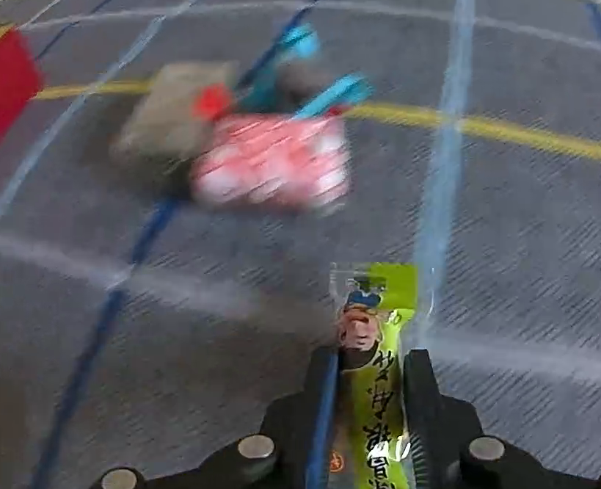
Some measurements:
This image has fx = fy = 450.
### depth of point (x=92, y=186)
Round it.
The distance from the camera to point (x=92, y=186) is 19 centimetres.

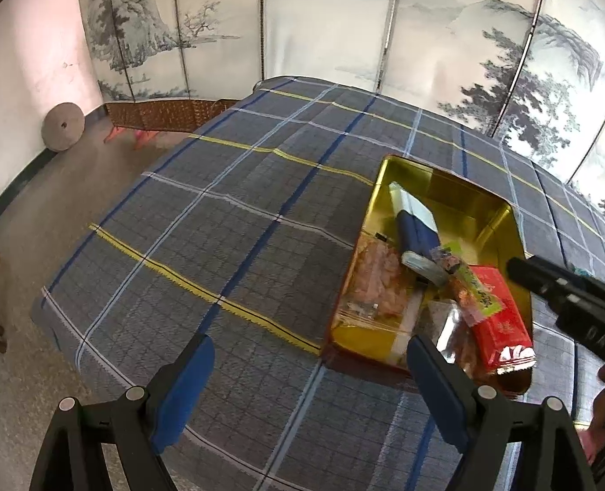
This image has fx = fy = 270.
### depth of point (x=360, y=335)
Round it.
The distance from the camera to point (x=360, y=335) is 18 centimetres.

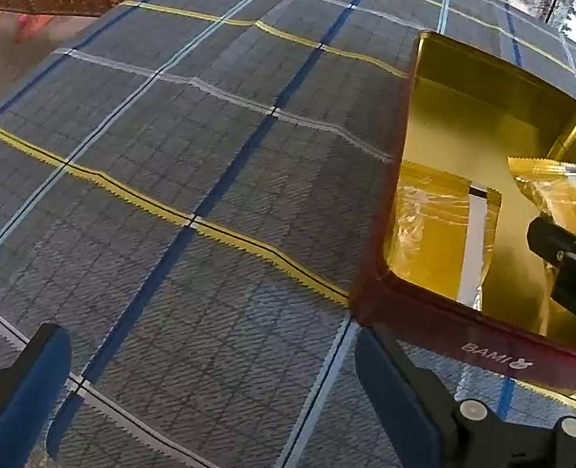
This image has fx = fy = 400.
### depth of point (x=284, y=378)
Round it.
The distance from the camera to point (x=284, y=378) is 18 centimetres.

